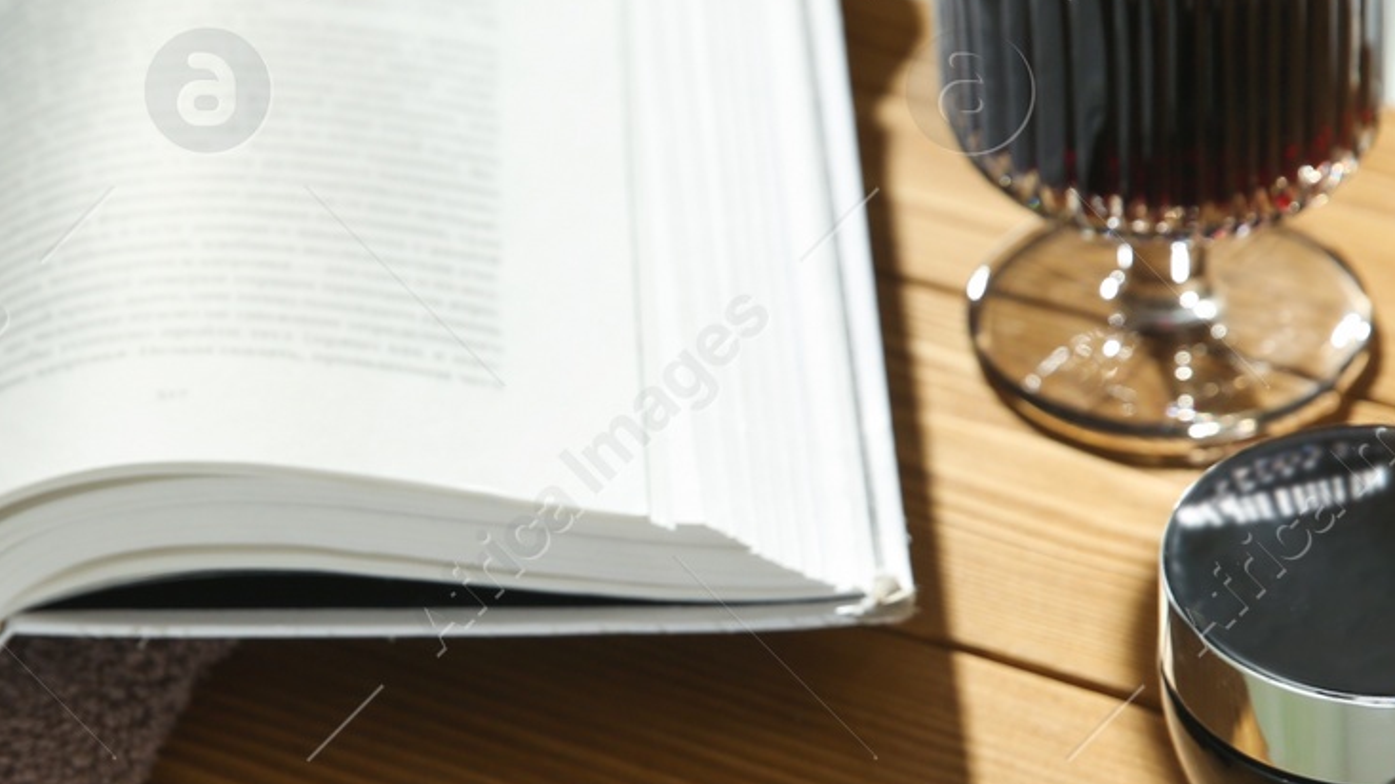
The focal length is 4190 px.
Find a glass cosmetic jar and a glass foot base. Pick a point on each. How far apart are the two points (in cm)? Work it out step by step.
Glass cosmetic jar: at (1355, 659), depth ≈ 55.6 cm
Glass foot base: at (1169, 339), depth ≈ 66.0 cm
Gap across the image ≈ 4.7 cm
Depth gap = 66.0 − 55.6 = 10.4 cm
Straight-line distance = √(gap across the image² + depth gap²) = √(4.7² + 10.4²) = 11.4 cm
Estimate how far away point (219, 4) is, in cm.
66.4
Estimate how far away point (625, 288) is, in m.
0.63
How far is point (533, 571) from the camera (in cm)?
59.8
